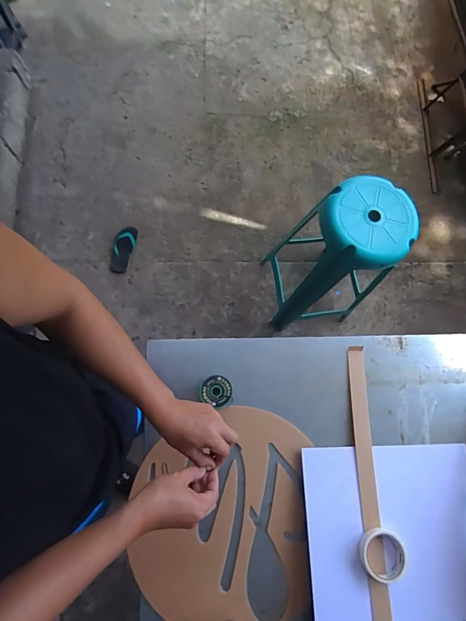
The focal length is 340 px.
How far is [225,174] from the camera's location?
5.777ft

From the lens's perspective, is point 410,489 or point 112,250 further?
point 112,250

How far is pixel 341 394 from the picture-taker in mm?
824

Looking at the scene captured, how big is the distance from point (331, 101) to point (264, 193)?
2.309 feet

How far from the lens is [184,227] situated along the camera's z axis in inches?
64.87

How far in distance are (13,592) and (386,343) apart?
2.693 feet

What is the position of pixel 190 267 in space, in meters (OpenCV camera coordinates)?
(-0.199, -0.201, 1.619)

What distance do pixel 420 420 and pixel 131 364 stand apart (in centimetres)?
69.3

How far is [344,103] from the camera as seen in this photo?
192.7 cm

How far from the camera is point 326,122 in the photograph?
1.85m

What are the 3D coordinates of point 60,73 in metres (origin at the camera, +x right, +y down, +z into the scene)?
(-0.867, -1.189, 1.728)

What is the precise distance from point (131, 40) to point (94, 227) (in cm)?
106.3

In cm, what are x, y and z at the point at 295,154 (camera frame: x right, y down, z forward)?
(32.3, -80.9, 178.5)

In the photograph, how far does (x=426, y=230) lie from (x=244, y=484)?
1640mm

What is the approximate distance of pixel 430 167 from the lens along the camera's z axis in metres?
1.86

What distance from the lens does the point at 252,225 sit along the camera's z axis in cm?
169.9

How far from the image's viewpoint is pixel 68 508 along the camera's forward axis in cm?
41.6

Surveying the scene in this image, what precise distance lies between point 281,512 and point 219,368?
33.5 cm

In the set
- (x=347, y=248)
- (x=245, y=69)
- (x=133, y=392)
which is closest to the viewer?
(x=133, y=392)

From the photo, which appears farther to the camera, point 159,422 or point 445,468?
point 445,468

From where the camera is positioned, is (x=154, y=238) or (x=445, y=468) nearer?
(x=445, y=468)

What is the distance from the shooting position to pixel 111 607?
1.28 m

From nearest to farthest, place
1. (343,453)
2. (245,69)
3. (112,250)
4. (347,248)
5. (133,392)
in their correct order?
1. (133,392)
2. (343,453)
3. (347,248)
4. (112,250)
5. (245,69)
